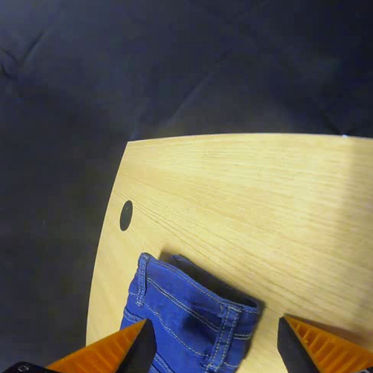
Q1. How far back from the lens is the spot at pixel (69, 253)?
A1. Depth: 51.3 centimetres.

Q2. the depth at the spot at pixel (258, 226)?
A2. 17.2 centimetres or so.

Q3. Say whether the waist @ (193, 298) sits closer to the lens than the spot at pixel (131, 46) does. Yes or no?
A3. Yes.

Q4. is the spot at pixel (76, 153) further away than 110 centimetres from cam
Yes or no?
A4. No.

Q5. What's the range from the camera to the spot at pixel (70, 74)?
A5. Roughly 38.2 centimetres.

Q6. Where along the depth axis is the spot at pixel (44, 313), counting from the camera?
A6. Maybe 46.5 centimetres.

